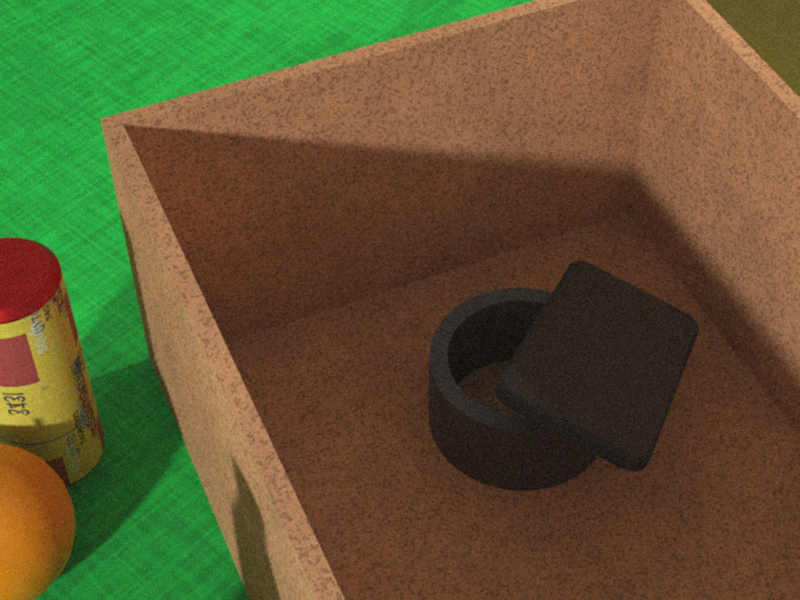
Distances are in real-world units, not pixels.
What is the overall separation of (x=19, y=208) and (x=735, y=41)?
0.430 meters

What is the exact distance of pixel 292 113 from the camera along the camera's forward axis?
2.286 ft

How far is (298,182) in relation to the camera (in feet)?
2.395

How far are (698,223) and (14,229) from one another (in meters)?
0.395

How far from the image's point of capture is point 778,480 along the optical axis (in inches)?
28.66

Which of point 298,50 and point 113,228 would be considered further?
point 298,50

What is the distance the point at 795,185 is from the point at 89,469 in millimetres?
372

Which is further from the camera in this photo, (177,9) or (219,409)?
(177,9)

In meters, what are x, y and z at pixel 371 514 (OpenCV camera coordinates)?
(-0.014, 0.106, 0.716)

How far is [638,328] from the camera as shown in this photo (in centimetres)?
72.6

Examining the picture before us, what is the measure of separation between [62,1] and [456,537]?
51.4 cm

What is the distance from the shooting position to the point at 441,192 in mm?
779

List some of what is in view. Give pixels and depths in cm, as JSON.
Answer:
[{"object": "phone", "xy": [601, 365], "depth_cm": 68.4}]

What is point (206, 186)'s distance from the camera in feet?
2.318

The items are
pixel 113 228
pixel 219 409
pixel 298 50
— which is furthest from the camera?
pixel 298 50

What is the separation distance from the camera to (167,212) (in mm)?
708

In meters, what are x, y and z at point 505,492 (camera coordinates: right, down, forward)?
(0.053, 0.096, 0.724)

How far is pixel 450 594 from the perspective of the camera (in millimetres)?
685
